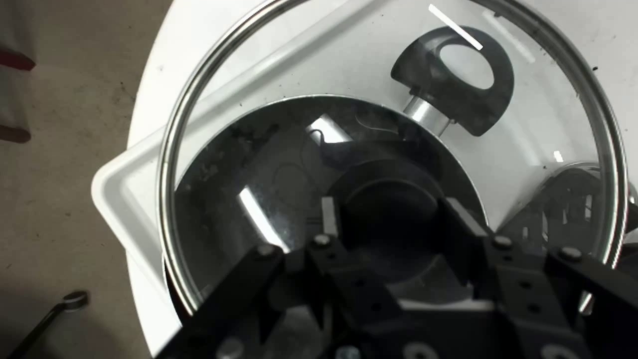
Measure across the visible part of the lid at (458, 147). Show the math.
Physical size: about 24.6 cm
Endpoints: (160, 159), (620, 141)
Apparent size = sqrt((620 - 160)^2 + (159 - 141)^2) = 460 px
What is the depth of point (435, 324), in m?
0.090
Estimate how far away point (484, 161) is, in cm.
36.3
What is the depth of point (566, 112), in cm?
35.1
